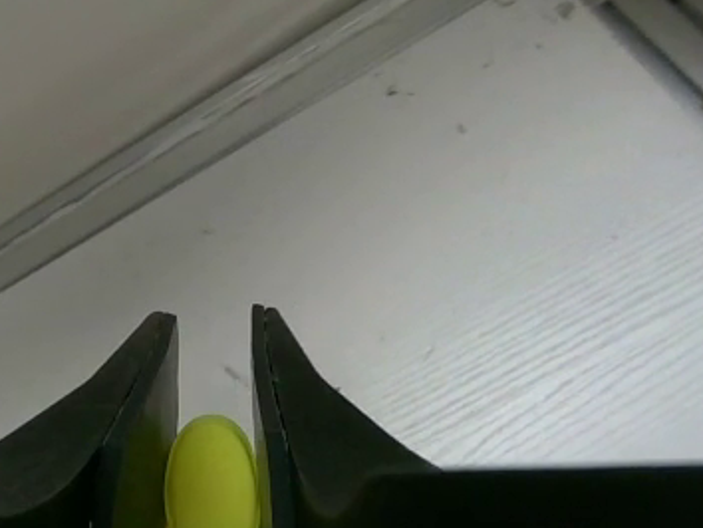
For my depth test, please say which of the surface at column 322, row 171 and the yellow-capped marker at pixel column 213, row 495 is the farther object. -> surface at column 322, row 171
From where this photo was taken, how far away is the metal rail at pixel column 201, row 133, in centimeters? Number only. -> 46.1
Between the metal rail at pixel column 201, row 133 and the yellow-capped marker at pixel column 213, row 495, what's the distance, in centimeters? Number only. -> 36.5
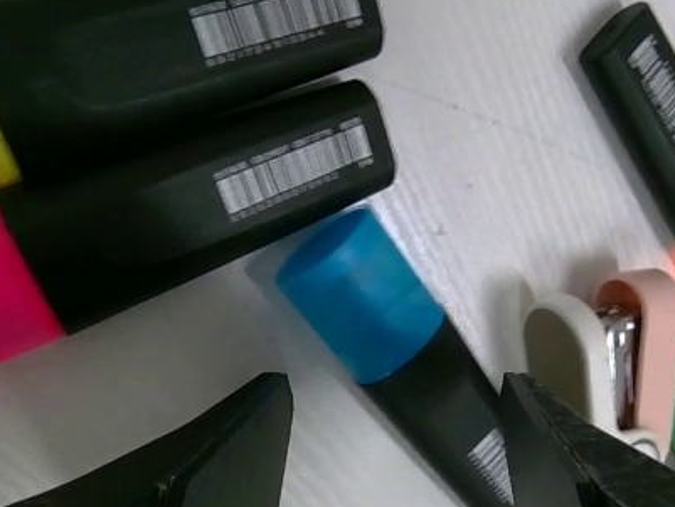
For my depth test, please say which of the surface at column 303, row 283 and the yellow-capped marker at pixel column 130, row 49 is the farther object. -> surface at column 303, row 283
From where this photo was taken, how far away is the surface at column 620, row 484, in centimeters? Number only. -> 7.6
Between the surface at column 303, row 283 and the yellow-capped marker at pixel column 130, row 49, what's the distance, in centimeters? Number only. -> 5.2
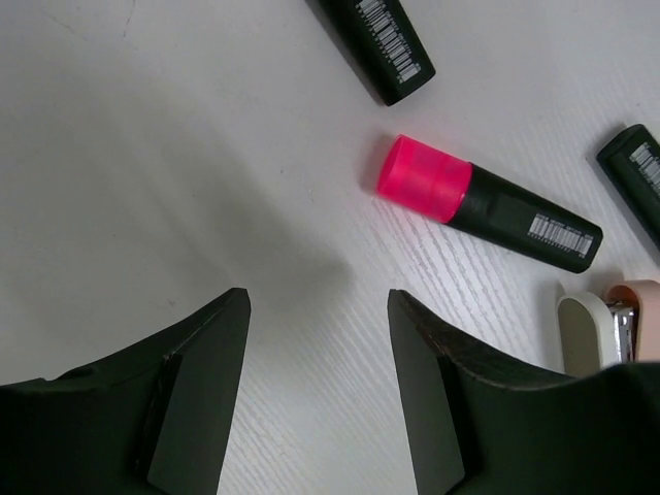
For my depth test, please say which of the surface at column 187, row 321 and the pink-capped marker at pixel column 480, row 201 is the farther object. -> pink-capped marker at pixel column 480, row 201
From where this photo was taken, how far away is the surface at column 543, row 344, in centimeters? Number only. -> 19.5
Between the pink-capped marker at pixel column 480, row 201 and the surface at column 216, row 428, what's the distance, in centimeters? Number only. -> 12.6
